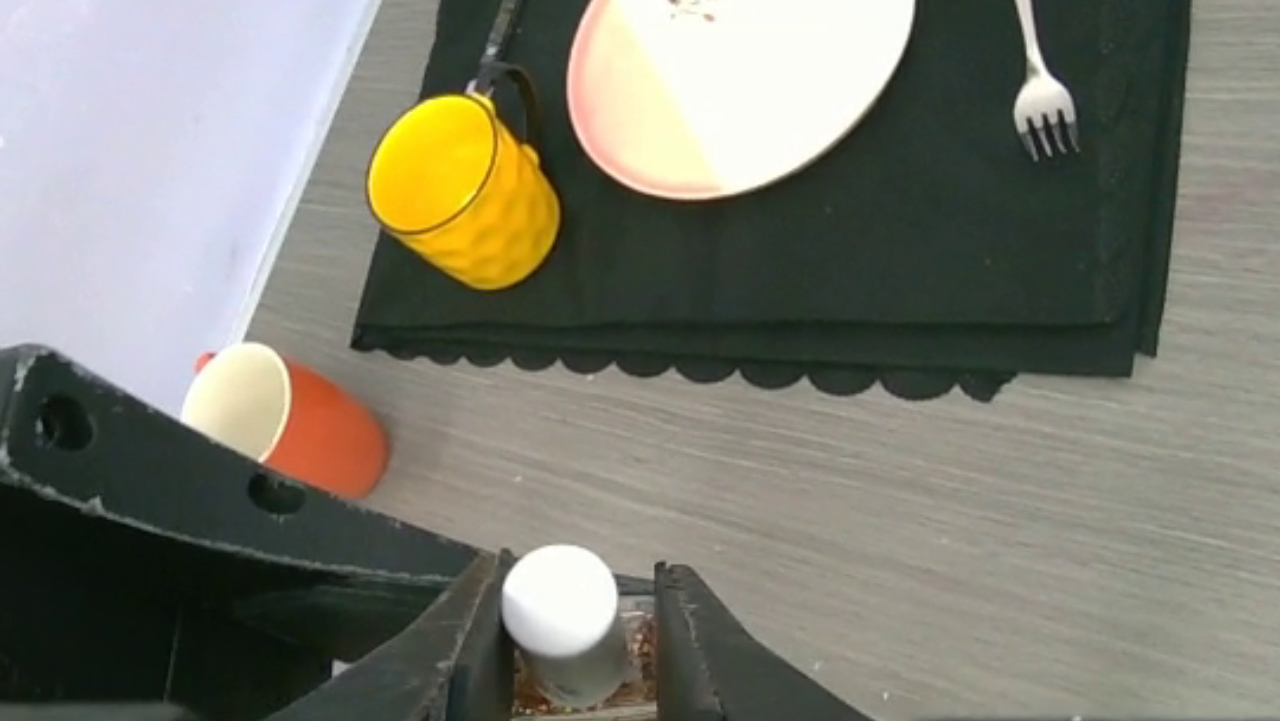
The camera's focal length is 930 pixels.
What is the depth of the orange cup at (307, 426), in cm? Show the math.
True size ≈ 12.0 cm
Edge pixels: (197, 371), (384, 465)
Size in the image = √((384 - 197)² + (465 - 371)²) = 209 px
Depth = focal length · true size / size in the image = 930 · 12.0 / 209 = 53.4 cm
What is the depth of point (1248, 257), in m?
0.411
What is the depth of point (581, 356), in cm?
54.6
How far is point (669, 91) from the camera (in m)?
0.552
